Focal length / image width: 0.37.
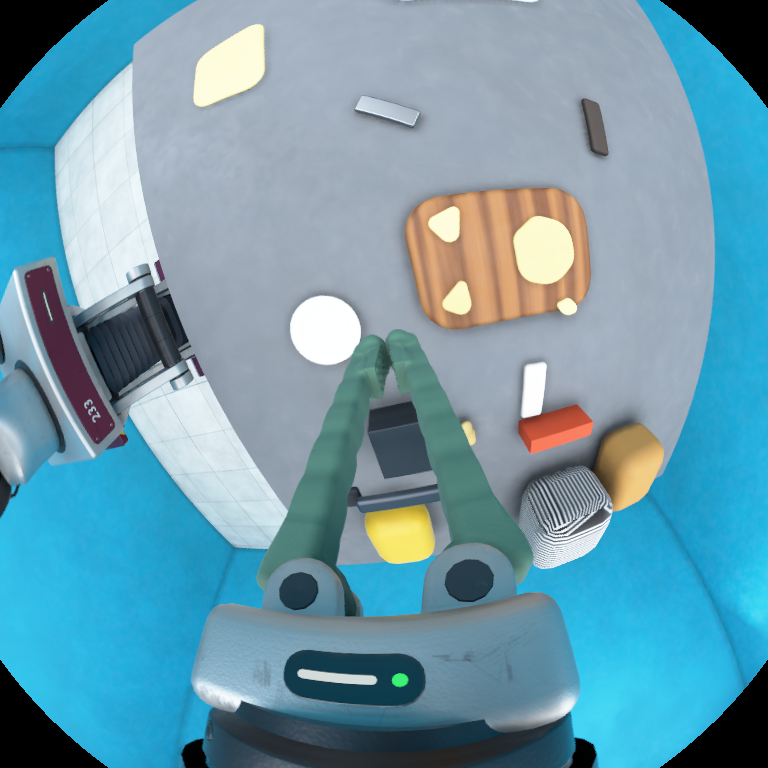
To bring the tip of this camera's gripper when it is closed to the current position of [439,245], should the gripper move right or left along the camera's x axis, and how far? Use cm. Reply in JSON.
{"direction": "right", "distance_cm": 6.5}

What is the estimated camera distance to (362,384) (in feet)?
0.425

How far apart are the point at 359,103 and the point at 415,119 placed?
0.242ft

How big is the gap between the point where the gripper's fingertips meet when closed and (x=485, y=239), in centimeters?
24.5

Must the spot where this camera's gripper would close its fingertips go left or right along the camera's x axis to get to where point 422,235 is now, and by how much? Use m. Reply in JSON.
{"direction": "right", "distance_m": 0.044}

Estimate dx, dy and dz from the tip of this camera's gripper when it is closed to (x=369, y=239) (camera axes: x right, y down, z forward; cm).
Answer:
(-2.1, -16.4, 15.7)

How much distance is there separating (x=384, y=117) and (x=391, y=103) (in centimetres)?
2.4

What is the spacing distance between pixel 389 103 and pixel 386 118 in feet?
0.078

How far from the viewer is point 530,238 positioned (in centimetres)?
30.1

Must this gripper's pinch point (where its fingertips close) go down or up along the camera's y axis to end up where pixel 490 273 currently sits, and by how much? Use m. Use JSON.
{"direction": "up", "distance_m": 0.123}

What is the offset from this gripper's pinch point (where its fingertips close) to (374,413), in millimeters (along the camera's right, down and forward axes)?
(-17, 64, 261)

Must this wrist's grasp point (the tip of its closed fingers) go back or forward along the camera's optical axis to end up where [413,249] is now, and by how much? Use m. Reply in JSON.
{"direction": "forward", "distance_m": 0.147}

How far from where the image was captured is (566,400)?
44.1 cm

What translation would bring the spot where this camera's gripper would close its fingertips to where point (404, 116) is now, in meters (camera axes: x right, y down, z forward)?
(0.023, -0.311, 0.068)

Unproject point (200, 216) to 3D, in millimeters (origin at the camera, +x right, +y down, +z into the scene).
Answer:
(-264, -241, 300)

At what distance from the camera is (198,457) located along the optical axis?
1.526 meters

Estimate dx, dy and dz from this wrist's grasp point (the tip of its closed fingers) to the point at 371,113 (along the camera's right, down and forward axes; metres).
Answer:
(-0.018, -0.315, 0.067)

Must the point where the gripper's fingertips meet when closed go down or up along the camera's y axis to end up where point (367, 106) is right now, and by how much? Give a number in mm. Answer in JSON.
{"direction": "up", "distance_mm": 325}

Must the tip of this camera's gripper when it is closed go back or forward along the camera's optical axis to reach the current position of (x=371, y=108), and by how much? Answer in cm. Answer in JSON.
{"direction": "forward", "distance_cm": 6.2}

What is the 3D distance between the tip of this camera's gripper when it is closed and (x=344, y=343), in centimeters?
22.9
